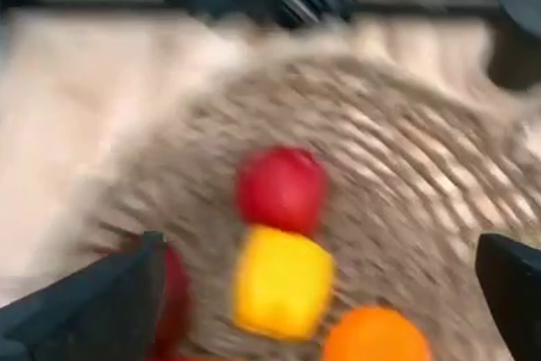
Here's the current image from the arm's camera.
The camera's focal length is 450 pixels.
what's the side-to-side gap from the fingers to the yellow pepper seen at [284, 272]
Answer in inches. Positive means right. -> -0.5
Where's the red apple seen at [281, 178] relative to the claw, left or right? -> left
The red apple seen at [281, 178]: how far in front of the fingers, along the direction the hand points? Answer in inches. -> 9.5
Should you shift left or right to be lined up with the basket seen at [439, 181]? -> right
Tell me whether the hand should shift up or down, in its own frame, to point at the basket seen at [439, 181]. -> down
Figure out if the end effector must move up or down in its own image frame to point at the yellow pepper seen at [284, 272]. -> down
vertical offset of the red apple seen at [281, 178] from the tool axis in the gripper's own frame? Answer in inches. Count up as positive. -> -3.0
